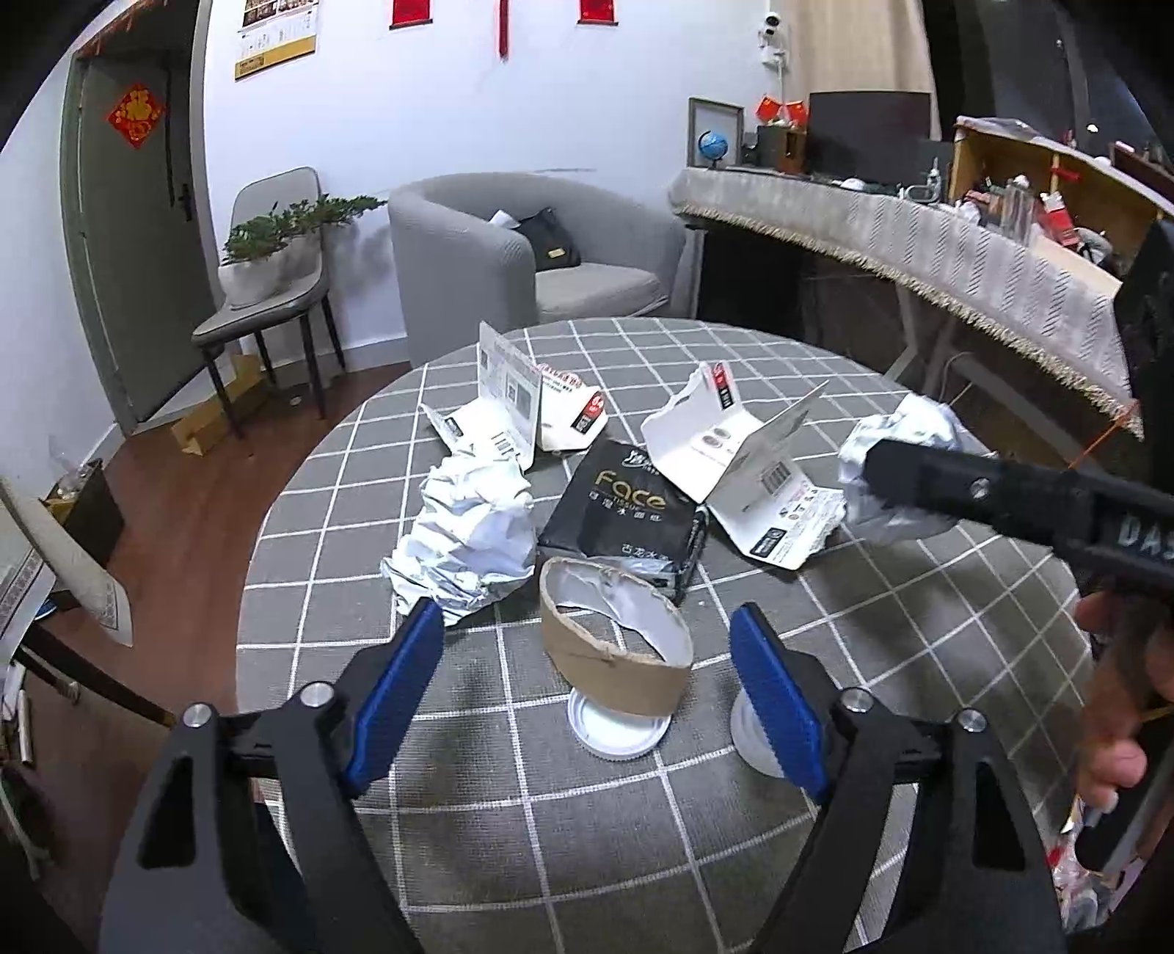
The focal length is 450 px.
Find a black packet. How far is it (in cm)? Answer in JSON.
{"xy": [621, 514], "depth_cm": 17.4}
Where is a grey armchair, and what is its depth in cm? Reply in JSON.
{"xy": [462, 269], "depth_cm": 80.6}
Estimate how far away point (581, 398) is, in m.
0.252
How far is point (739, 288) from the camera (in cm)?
144.3
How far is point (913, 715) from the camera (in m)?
0.116
